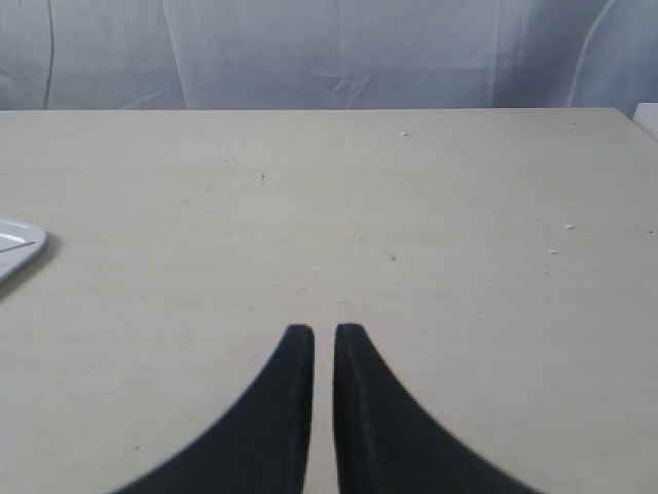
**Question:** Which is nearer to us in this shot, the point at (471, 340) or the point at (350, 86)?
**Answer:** point at (471, 340)

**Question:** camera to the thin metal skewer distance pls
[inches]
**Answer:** no thin metal skewer in this image

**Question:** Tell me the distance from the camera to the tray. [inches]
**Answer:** 17.2

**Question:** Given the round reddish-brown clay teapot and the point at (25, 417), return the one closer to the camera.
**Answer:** not found

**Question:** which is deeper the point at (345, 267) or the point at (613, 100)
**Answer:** point at (613, 100)

